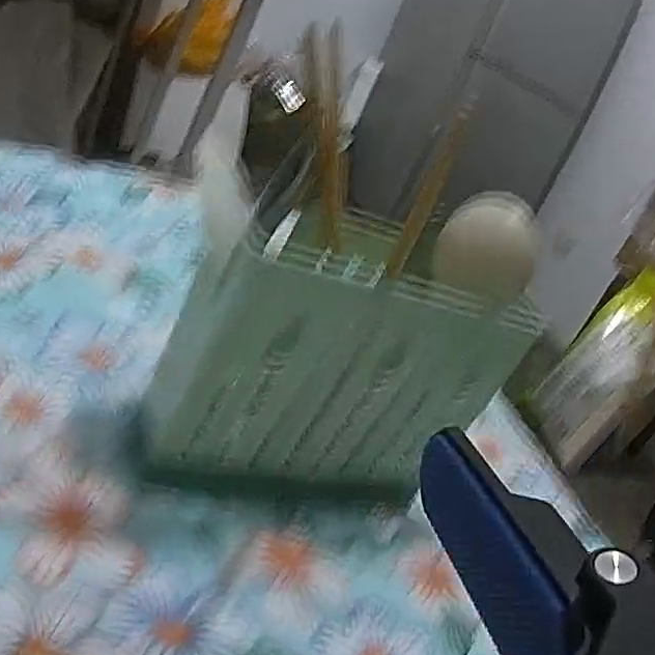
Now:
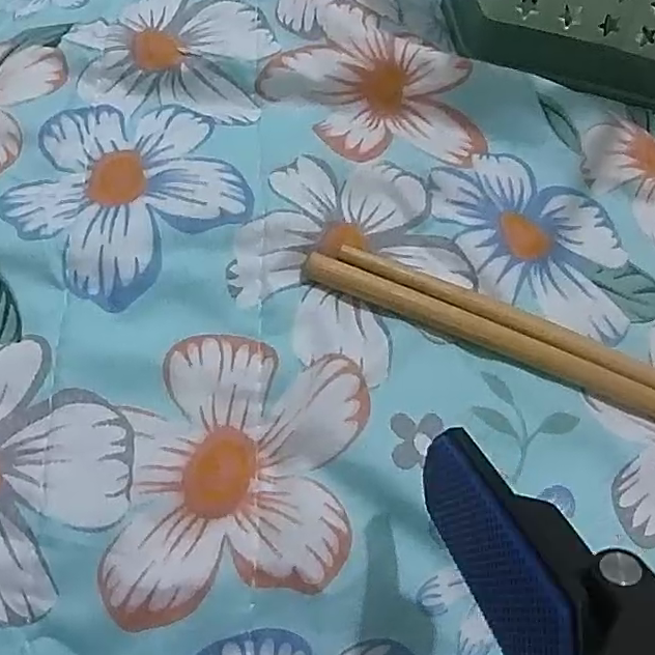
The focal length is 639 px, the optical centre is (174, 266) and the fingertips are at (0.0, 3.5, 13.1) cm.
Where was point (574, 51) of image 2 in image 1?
[228, 477]
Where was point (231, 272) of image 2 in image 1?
out of view
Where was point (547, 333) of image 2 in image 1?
out of view
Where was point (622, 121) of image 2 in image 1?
[262, 530]
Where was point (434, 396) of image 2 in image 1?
out of view
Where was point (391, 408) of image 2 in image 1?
out of view
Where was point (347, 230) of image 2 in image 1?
[38, 640]
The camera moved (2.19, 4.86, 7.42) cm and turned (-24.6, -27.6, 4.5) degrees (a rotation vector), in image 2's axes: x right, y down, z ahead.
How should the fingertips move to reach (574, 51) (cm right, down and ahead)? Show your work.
Same point in image 1: (228, 477)
Lens distortion: too large to triangulate
Depth by eye ≈ 19.7 cm
Right of the camera ≈ 15.1 cm
Down from the camera ≈ -8.1 cm
From the fingertips = (right, down, depth) − fingertips = (15.1, -8.1, 19.7) − (0.0, 3.5, 13.1) = (15.1, -11.6, 6.6) cm
Would the fingertips close on that exact spot? no
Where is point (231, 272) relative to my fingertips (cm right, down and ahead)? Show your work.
Same point in image 1: out of view, so can't triangulate
Depth by eye ≈ 16.1 cm
Right of the camera = (x − centre x) × depth / focal length = (231 − 174) × 16.1 / 639 = 1.4 cm
Down from the camera = (y − centre y) × depth / focal length = (272 − 266) × 16.1 / 639 = 0.2 cm
From the fingertips = (right, down, depth) − fingertips = (1.4, 0.2, 16.1) − (0.0, 3.5, 13.1) = (1.4, -3.3, 3.0) cm
Would the fingertips close on that exact spot? no
